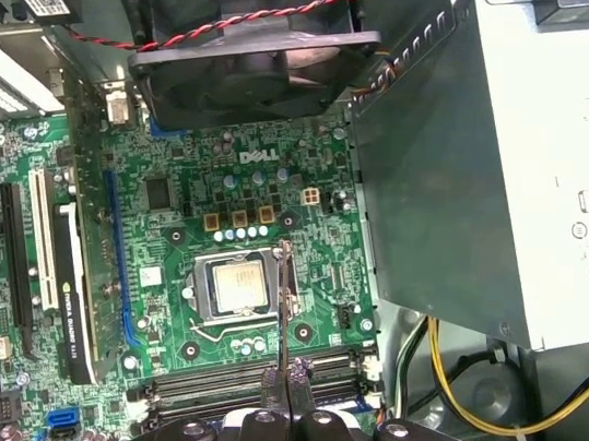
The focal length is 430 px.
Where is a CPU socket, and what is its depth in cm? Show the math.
Location: (235, 284)
Edge pixels: (231, 251), (238, 322)
Span in the image = sqrt((238 - 231)^2 + (322 - 251)^2) = 71 px
Physical span ≈ 4.7 cm
Distance = focal length * physical span / span in the image = 430 * 4.7 / 71 = 28.5 cm
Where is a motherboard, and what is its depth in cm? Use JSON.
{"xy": [141, 264], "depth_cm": 28.1}
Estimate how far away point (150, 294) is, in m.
0.28
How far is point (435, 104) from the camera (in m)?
0.20
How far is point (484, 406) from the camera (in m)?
0.31
